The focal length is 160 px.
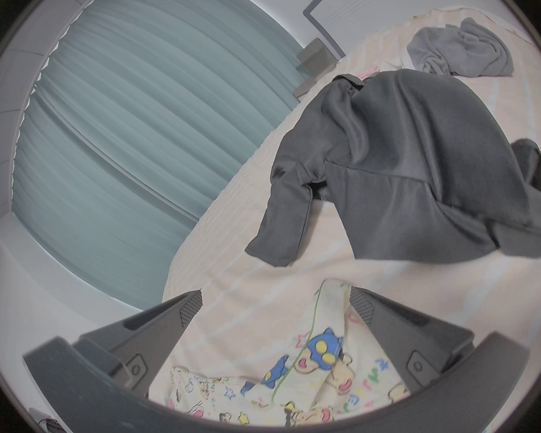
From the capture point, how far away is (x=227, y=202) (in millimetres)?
720

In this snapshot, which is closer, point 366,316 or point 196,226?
point 366,316

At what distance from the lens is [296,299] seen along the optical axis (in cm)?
19.5

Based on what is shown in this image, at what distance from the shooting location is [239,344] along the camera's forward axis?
0.22 m

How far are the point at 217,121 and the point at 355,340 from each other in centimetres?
129.3

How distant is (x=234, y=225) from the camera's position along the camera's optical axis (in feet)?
1.64

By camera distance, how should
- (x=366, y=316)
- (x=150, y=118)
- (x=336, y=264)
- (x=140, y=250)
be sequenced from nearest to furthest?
(x=366, y=316)
(x=336, y=264)
(x=150, y=118)
(x=140, y=250)

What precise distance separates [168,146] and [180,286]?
961mm

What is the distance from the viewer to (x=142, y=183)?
1.01m

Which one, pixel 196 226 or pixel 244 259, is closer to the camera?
pixel 244 259

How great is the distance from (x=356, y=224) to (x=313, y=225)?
109 mm

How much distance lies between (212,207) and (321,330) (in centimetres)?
89.2

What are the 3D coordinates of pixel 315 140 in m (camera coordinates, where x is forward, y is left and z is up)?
(0.221, -0.069, 0.115)

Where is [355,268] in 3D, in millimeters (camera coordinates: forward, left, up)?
(157, -94, -58)

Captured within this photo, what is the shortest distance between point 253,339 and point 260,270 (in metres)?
0.12

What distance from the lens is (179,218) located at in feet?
4.02

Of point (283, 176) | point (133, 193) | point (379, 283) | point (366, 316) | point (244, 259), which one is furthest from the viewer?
point (133, 193)

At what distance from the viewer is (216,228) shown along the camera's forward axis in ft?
2.09

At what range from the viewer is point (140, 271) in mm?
1333

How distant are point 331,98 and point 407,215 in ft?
0.70

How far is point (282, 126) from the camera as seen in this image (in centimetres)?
77.2

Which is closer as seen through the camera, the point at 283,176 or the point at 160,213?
the point at 283,176

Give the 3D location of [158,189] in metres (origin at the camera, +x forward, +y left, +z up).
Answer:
(1.076, 0.892, 0.208)
